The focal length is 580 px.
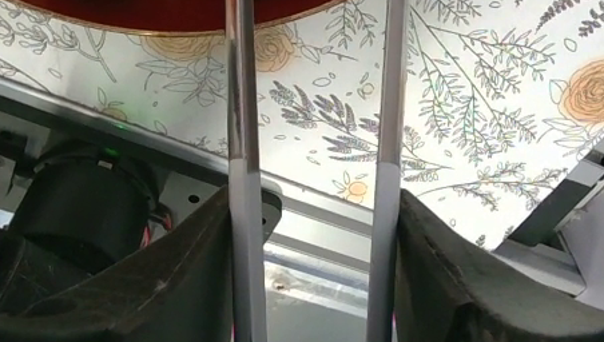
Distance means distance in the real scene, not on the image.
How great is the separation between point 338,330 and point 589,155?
20.5 cm

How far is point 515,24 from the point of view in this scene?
26.7 cm

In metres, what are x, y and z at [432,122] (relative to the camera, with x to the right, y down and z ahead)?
(0.069, -0.026, 0.304)

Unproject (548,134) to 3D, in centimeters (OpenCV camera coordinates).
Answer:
(13.4, -2.0, 31.0)

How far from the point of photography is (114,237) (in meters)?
0.274

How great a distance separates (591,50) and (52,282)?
10.26 inches

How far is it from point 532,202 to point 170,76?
22.0cm

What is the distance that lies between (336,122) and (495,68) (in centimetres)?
8.5

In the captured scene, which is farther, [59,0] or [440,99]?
[440,99]

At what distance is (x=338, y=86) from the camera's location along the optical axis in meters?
0.289

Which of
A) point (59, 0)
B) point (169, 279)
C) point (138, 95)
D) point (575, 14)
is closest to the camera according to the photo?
point (169, 279)

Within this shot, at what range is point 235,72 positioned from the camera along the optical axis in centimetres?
12.0

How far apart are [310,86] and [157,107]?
8.0cm

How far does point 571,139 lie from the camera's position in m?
0.312

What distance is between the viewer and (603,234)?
1.287 feet

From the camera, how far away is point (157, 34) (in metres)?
0.239

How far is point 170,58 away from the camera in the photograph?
10.95 inches

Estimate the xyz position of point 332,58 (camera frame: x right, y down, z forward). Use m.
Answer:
(0.015, -0.055, 0.279)

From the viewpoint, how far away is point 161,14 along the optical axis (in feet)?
0.796

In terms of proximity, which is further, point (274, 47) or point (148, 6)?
point (274, 47)

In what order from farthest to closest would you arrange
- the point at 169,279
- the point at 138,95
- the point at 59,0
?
the point at 138,95 → the point at 59,0 → the point at 169,279

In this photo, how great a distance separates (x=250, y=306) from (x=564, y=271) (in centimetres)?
33.8

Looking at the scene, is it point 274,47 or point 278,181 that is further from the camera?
point 278,181
